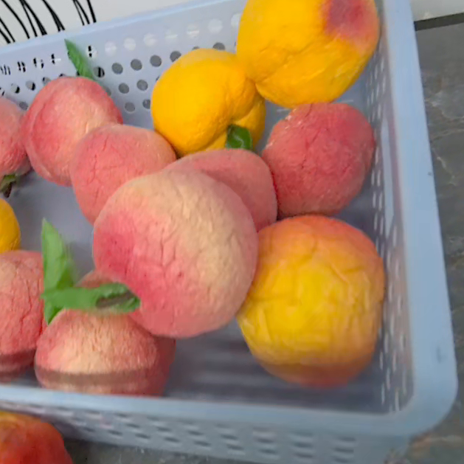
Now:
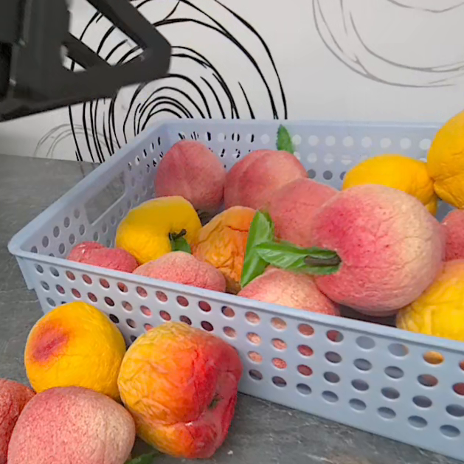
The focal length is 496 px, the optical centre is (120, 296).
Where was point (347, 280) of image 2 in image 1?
[153, 317]
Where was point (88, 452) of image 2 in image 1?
out of view
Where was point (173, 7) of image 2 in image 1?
out of view
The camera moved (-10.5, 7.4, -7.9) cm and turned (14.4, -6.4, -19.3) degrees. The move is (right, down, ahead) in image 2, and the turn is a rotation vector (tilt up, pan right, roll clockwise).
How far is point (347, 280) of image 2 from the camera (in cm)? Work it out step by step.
In image 1: (153, 317)
Lens distortion: small
Without the rotation = (153, 317) rotated by (-14.4, 6.4, 19.3) degrees = (180, 465)
Shift in y = 465 - 280 = 185 px
Pixels from centre = 465 - 296 = 169 px
Depth = (focal length × move down - pixels from centre × move ahead) / shift = (496 × 7.4 - 169 × (-7.9)) / 185 = (3670.4 - (-1335.1)) / 185 = 5005.5 / 185 = 27.1 cm
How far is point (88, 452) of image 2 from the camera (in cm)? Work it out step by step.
In image 1: out of view, so can't triangulate
Depth ≈ 23.8 cm
